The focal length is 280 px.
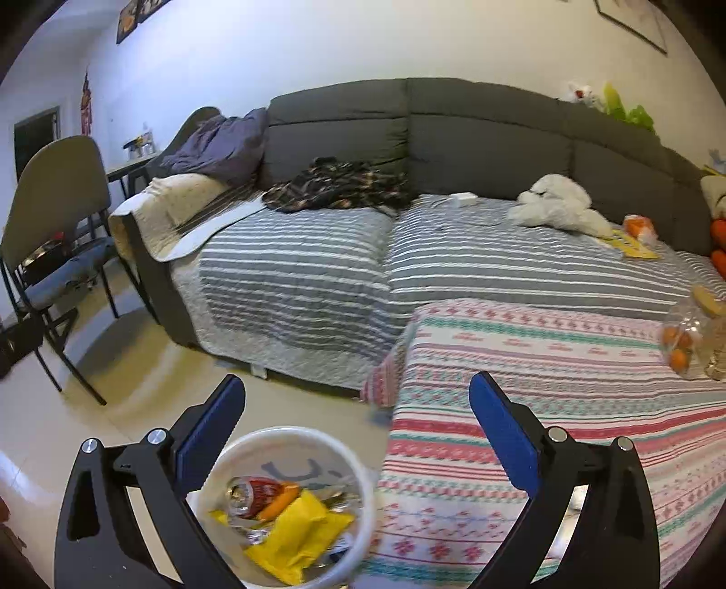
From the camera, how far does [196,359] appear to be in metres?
0.777

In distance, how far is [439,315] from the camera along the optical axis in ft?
1.249

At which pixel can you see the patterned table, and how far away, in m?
(521, 363), 0.296 m

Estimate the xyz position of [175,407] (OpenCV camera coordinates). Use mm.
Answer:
(-504, 299, 615)

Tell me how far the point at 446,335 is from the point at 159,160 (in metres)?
1.017

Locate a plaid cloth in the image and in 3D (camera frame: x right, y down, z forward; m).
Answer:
(336, 184), at (-0.056, -0.311, 0.702)

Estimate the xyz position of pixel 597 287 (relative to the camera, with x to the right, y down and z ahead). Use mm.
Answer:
(410, -22, 347)

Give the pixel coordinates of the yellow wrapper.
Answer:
(295, 539)

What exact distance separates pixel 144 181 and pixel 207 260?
0.676m

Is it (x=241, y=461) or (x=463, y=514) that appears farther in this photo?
(x=241, y=461)

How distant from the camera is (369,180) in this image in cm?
70.0

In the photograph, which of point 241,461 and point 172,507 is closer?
point 172,507

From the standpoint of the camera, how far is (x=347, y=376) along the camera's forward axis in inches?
22.79

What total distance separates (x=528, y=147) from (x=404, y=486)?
3.095 feet

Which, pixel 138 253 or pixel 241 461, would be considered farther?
pixel 138 253

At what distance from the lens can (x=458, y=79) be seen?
0.726m

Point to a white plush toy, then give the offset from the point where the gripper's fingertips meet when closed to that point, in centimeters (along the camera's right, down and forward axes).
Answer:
[557, 204], offset (45.1, -25.3, 35.6)

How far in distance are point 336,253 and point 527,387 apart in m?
0.360

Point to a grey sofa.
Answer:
(453, 132)

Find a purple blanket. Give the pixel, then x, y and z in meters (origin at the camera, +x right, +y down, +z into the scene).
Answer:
[218, 145], at (-0.475, -0.529, 0.764)

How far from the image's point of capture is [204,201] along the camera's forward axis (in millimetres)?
700

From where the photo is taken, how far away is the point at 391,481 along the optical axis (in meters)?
0.207

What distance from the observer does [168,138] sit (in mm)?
1187
